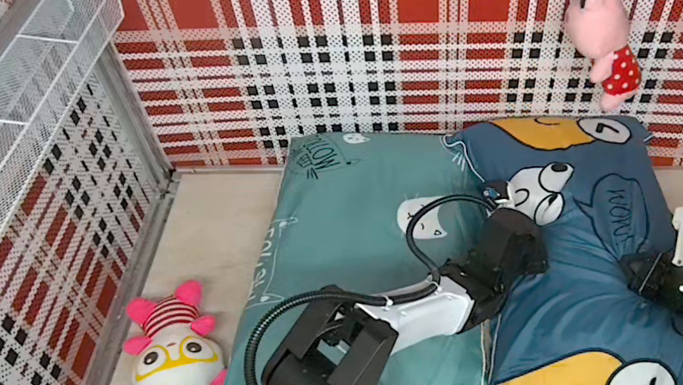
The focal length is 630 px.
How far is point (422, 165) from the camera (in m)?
1.137
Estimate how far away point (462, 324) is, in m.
0.756
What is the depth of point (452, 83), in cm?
115.3
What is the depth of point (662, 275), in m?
0.827
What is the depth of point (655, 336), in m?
0.844
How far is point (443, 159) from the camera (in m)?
1.139
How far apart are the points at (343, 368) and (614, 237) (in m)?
0.518
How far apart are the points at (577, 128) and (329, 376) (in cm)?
68.2
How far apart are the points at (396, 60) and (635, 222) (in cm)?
49.5
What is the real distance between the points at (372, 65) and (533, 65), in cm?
28.7
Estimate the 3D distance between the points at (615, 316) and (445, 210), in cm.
35.7
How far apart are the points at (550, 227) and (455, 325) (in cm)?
29.7
